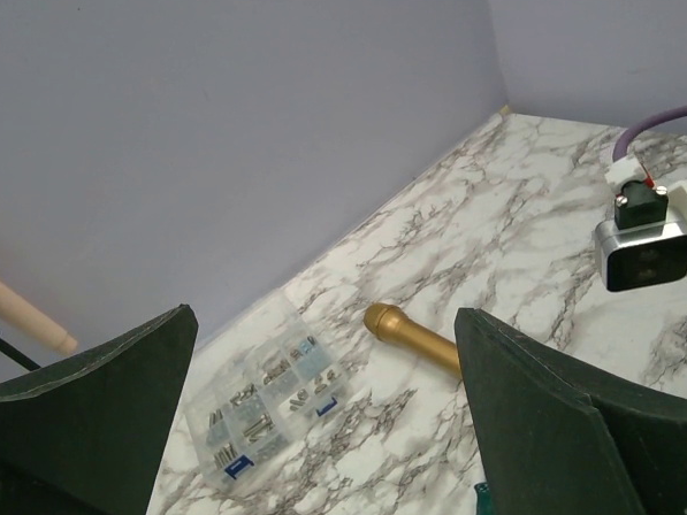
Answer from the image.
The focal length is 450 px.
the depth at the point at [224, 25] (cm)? 59.5 cm
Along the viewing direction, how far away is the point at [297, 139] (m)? 0.707 m
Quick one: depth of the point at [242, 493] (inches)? 20.2 in
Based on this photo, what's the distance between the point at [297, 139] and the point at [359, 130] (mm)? 119 mm
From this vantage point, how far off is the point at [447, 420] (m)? 0.481 m
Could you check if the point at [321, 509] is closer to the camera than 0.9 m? yep
